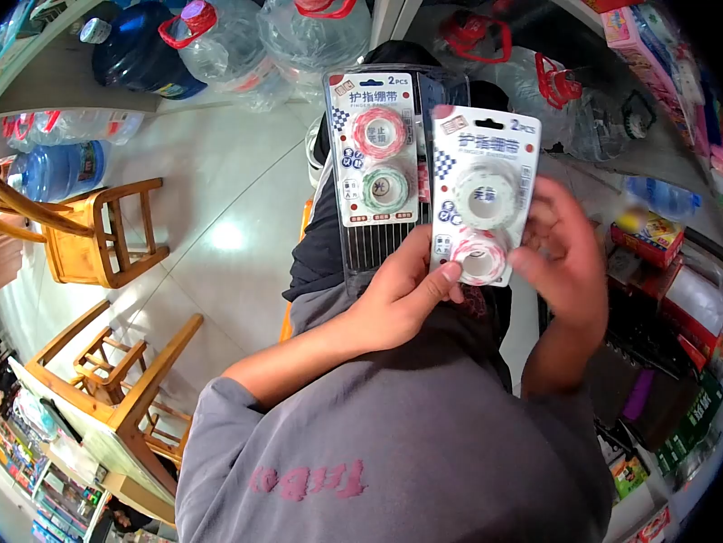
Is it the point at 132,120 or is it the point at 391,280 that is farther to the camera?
the point at 132,120

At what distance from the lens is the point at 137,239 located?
0.847 m

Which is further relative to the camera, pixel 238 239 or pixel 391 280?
pixel 238 239

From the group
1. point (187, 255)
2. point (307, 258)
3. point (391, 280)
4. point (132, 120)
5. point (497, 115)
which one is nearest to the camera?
point (497, 115)

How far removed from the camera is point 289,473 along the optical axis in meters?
0.182

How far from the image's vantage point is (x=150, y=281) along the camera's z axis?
3.109 ft

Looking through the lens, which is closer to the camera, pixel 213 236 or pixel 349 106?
pixel 349 106

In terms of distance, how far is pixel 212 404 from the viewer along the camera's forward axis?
26.1 centimetres

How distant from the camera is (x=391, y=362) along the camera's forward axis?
292 millimetres

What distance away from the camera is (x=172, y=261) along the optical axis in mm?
928

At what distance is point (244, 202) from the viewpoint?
2.875 ft

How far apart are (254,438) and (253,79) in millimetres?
723

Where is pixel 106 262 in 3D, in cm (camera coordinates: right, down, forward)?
(-73.6, -3.3, 54.9)

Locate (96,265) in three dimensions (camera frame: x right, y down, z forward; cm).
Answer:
(-76.1, -2.5, 52.6)

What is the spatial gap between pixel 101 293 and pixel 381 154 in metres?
1.539

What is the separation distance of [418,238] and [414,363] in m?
0.139

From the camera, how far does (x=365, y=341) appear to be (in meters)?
0.252

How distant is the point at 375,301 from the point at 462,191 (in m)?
0.119

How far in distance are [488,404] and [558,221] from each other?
0.182 m

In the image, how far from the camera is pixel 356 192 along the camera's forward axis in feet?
0.940

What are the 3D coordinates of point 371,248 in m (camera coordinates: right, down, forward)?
(0.013, -0.031, 0.378)

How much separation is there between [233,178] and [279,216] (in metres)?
0.219

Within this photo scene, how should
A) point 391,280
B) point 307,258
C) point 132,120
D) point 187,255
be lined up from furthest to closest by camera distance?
1. point 187,255
2. point 132,120
3. point 307,258
4. point 391,280
